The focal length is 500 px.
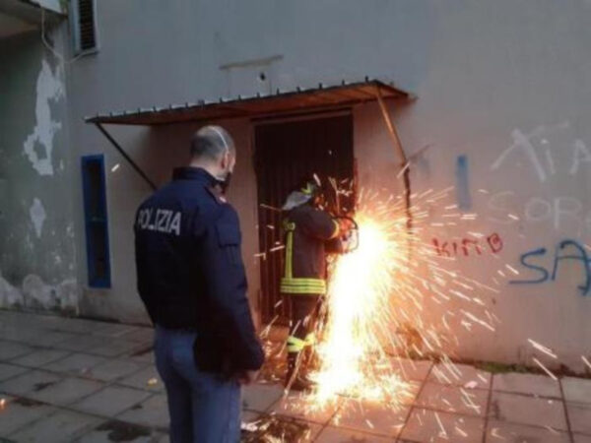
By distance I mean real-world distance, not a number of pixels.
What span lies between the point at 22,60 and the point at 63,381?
4.87 metres

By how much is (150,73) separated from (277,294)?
10.4ft

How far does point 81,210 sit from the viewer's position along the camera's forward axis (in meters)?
6.94

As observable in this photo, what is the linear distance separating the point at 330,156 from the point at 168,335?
3382 mm

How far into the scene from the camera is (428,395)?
4102 mm

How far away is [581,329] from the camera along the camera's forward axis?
4363 millimetres

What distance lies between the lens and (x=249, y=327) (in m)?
2.21

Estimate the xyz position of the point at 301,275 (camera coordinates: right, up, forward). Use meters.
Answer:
(0.05, -0.45, 4.19)

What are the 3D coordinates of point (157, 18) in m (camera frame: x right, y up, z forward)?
(-1.70, 2.50, 6.17)

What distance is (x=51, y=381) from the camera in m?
4.72

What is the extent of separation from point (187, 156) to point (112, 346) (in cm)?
238

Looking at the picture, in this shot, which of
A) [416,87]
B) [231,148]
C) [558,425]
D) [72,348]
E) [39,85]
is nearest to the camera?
[231,148]

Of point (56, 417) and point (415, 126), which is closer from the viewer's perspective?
point (56, 417)

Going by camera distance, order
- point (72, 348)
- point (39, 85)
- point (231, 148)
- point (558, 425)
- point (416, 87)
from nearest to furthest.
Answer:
1. point (231, 148)
2. point (558, 425)
3. point (416, 87)
4. point (72, 348)
5. point (39, 85)

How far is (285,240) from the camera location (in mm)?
4375

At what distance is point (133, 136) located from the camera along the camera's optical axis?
6434 mm

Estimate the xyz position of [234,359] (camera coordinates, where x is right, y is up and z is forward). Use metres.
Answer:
(-0.27, -0.62, 2.24)

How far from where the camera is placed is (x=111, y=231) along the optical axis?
6.71m

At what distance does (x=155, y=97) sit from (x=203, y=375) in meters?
4.74

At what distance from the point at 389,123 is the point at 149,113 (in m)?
2.49

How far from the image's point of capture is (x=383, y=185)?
199 inches

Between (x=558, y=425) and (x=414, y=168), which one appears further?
(x=414, y=168)

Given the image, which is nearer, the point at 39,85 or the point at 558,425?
the point at 558,425
